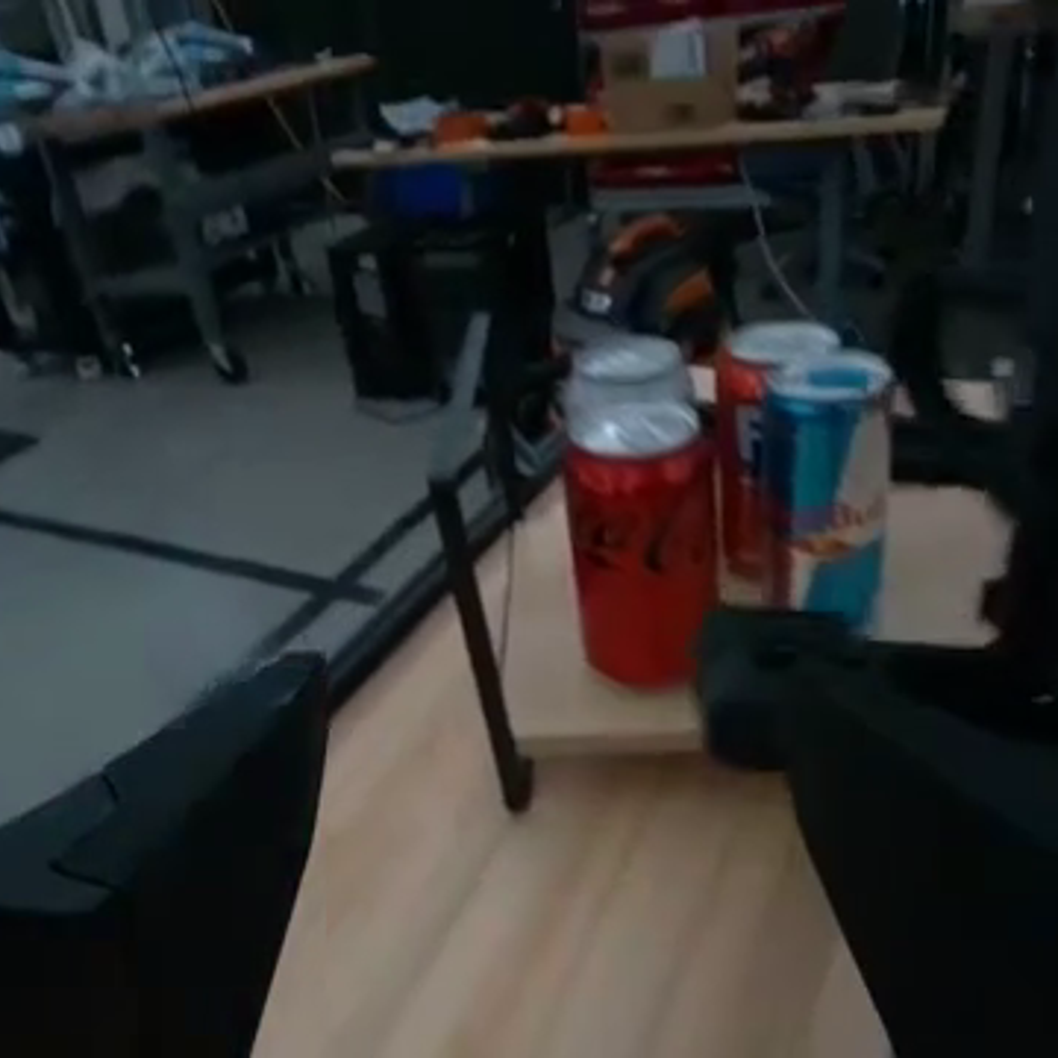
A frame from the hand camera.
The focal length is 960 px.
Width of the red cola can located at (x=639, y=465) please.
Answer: I'd estimate 0.061 m.
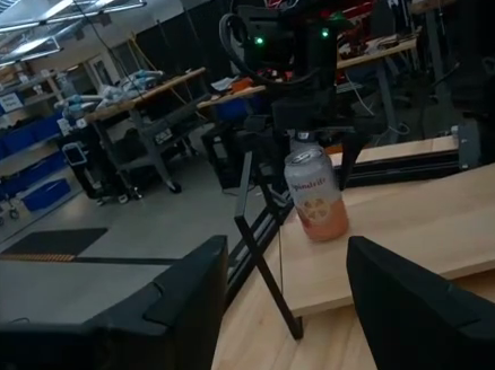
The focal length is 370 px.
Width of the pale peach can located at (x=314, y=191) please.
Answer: I'd estimate 0.059 m.
